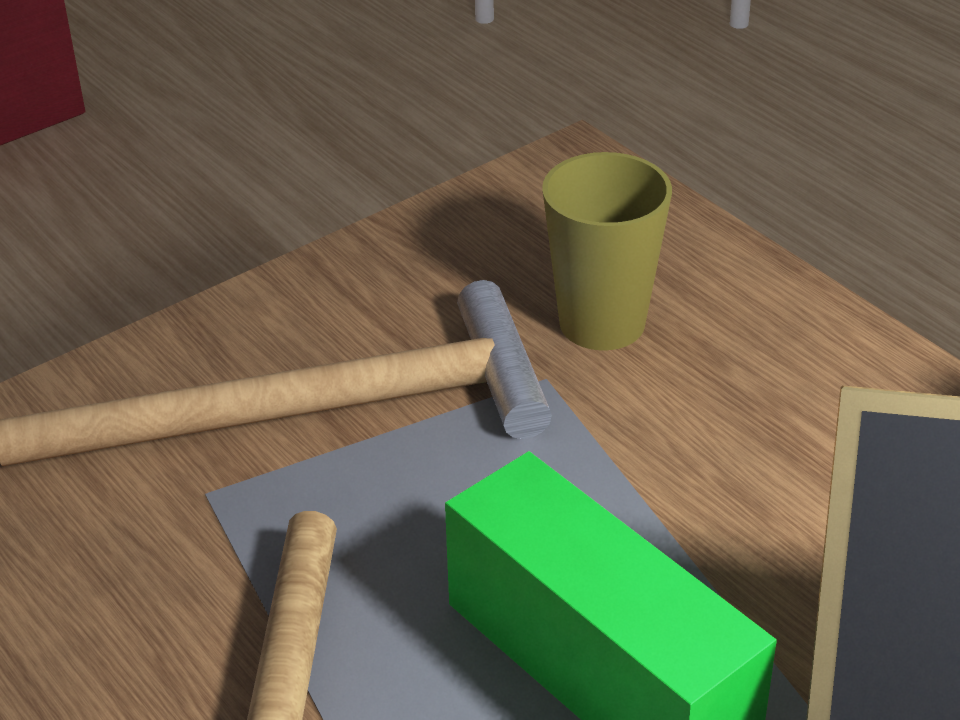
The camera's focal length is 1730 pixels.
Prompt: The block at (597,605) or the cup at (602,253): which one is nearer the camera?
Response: The block

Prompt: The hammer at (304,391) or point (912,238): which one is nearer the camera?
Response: The hammer at (304,391)

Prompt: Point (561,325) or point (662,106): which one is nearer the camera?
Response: Point (561,325)

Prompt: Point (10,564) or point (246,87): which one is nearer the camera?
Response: Point (10,564)

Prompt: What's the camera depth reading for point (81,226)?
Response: Approx. 2.21 m

